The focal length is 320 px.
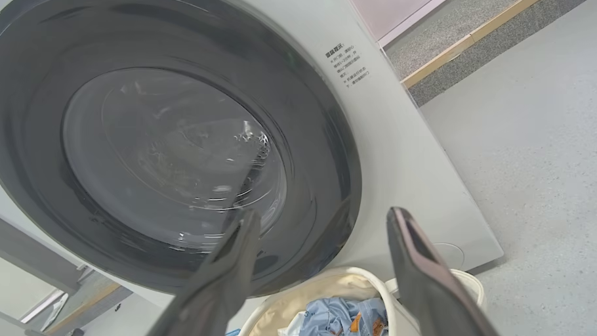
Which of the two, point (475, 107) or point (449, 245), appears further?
point (475, 107)

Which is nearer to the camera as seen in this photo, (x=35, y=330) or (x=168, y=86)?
(x=168, y=86)

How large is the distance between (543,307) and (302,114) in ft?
1.54

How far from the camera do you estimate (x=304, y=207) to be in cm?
44.6

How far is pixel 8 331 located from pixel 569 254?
7.748 feet

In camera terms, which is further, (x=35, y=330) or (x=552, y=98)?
(x=35, y=330)

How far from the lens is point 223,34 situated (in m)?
0.31

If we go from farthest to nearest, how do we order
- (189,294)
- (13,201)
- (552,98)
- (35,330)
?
(35,330), (552,98), (13,201), (189,294)

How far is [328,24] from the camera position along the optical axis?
33.2cm

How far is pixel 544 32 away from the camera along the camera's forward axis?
0.90m

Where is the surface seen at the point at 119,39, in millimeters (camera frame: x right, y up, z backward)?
(-184, 132, -343)

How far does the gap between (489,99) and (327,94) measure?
0.74 m

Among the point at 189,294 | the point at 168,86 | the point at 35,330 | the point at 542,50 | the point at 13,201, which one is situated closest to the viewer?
the point at 189,294

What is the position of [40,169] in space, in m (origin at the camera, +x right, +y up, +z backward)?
(-0.347, -0.002, -0.451)

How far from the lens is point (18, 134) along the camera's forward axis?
414 millimetres

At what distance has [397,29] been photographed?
1.25 meters

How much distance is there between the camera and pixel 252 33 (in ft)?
1.00

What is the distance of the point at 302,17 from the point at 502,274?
52.7cm

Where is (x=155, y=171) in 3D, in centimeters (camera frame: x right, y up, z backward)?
(-21.6, -0.6, -50.2)

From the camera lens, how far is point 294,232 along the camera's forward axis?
1.542 ft

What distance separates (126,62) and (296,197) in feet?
0.84

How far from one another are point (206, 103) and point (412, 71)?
80.2 cm

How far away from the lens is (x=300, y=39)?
34.2 cm
